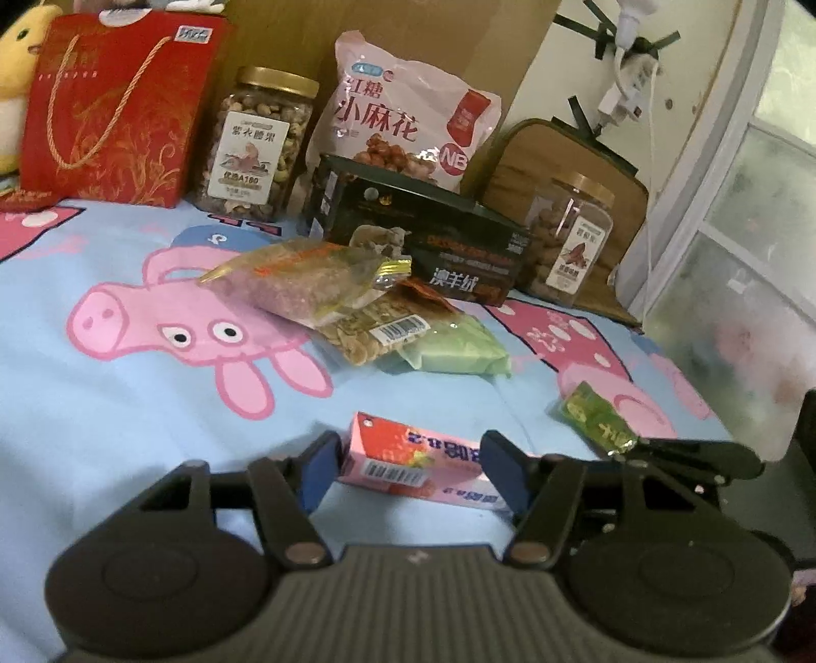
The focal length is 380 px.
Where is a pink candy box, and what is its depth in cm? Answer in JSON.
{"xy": [408, 460], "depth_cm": 14.2}
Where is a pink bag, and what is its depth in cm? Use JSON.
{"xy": [403, 111], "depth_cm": 36.4}
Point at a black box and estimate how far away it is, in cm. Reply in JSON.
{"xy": [423, 239], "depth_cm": 30.0}
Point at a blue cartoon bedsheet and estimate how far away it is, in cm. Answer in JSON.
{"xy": [102, 418], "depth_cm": 11.4}
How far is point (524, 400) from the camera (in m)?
0.255
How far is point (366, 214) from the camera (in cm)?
26.8
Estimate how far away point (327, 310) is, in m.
0.207
